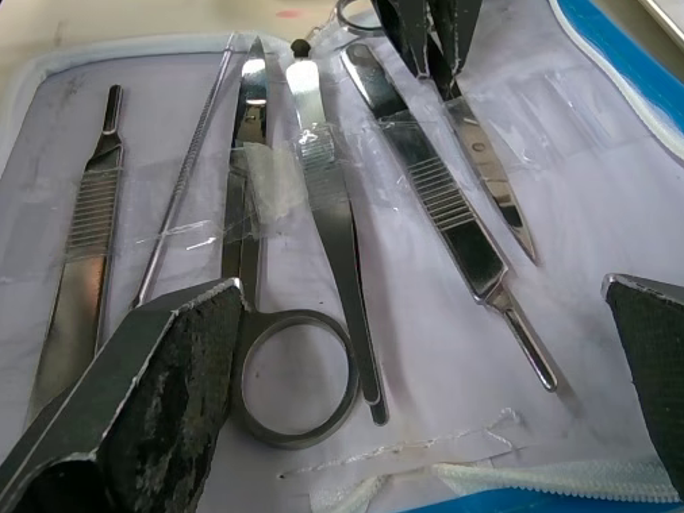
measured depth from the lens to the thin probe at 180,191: 0.131 m.
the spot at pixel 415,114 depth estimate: 0.150 m.
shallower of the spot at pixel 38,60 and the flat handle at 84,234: The flat handle at 84,234.
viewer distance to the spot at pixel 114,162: 0.142 m.
